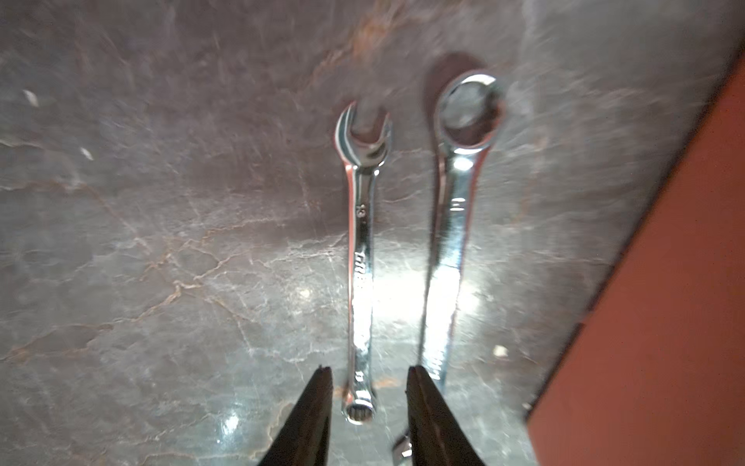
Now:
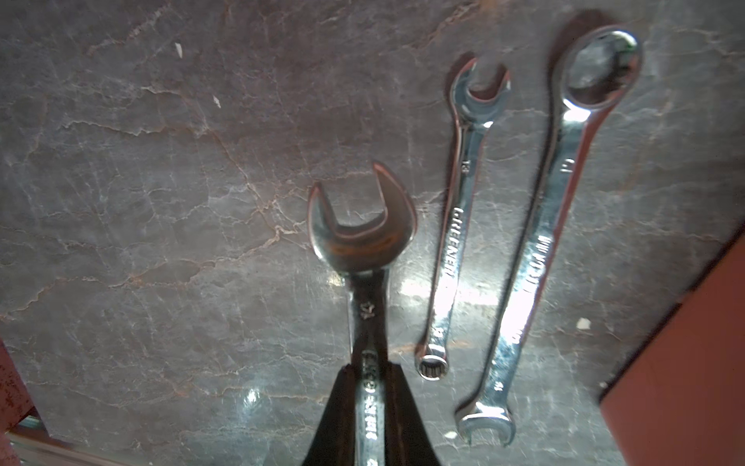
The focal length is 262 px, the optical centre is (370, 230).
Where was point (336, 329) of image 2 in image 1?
[257, 381]
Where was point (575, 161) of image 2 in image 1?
[466, 199]
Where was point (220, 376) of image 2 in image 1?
[138, 444]
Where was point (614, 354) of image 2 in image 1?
[532, 376]
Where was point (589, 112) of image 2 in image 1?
[471, 152]
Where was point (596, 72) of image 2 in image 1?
[474, 112]
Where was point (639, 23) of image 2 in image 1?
[505, 65]
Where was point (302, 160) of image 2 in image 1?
[192, 211]
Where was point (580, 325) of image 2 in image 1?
[497, 353]
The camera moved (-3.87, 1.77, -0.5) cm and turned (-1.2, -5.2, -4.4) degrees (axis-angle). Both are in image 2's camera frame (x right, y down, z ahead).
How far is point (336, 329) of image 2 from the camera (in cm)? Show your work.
Match in image 1: (257, 381)
Lens distortion: small, but non-square pixels can throw off triangulation
Depth by eye ≈ 17.6 cm
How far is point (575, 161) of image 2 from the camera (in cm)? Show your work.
Match in image 1: (466, 199)
Lens distortion: small
With the camera's turn undone = (466, 199) rotated by (1.2, 5.2, 4.4) degrees = (497, 201)
Parallax in x = 497 − 575 = -78 px
Pixels from centre = 497 − 370 = 127 px
Depth = (focal length × move right − pixels from centre × move ahead) / parallax = (262 × (-3.87) − 127 × (-0.5)) / (-78) = (-1013.94 − (-63.5)) / (-78) = -950.44 / (-78) = 12.2 cm
